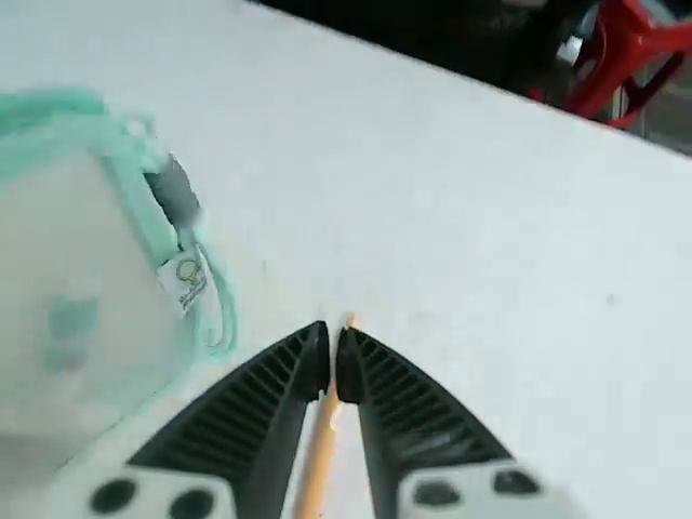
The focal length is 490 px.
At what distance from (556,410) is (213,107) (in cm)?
34.0

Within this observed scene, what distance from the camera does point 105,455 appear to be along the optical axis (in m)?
0.28

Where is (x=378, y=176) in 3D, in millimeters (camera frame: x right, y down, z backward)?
(16, -66, -388)

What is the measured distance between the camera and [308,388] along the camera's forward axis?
11.8 centimetres

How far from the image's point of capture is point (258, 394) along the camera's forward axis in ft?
0.33

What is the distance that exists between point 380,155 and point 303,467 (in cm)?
23.8

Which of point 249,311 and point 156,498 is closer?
point 156,498

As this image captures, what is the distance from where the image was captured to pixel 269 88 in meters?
0.40

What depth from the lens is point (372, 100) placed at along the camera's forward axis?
0.41 m

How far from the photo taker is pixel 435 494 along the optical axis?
0.08m

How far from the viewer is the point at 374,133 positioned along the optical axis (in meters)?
0.40

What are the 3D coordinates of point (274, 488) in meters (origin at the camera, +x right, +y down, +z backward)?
(-0.016, 0.044, -0.095)

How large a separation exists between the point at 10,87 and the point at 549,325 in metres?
0.44

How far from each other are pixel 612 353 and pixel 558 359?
46mm

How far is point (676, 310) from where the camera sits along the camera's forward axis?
0.40 meters

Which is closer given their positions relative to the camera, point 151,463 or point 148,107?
point 151,463

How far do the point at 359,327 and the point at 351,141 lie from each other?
0.15 metres

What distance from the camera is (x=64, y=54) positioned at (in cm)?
37.8

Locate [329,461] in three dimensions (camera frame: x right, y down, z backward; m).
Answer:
(-0.018, 0.124, -0.301)

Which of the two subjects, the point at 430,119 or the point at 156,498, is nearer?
the point at 156,498

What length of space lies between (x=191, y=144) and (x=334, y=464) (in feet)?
0.82
